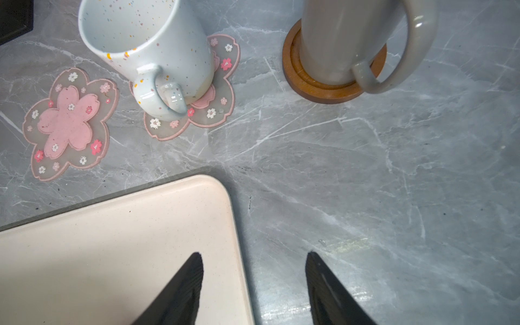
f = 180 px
Question: Please say if the pink flower coaster @ column 65, row 129 is on the left or right of the tool.
Answer: Left.

Question: In your own frame, how far and which ways do you need to move to touch the white speckled cup? Answer in millimeters. A rough figure will do.
Answer: Left 122 mm / up 113 mm / forward 173 mm.

Question: How far in the gripper's pointing direction does the pink flower coaster @ column 65, row 129 lie beyond the fingertips? Answer in millimeters. A rough figure will do.
Answer: ~185 mm.

Question: Find the gripper-frame vertical offset from the pointing axis to the pink flower coaster @ column 65, row 129. Answer in millimeters. A rough figure will do.
Answer: Up 6 mm.

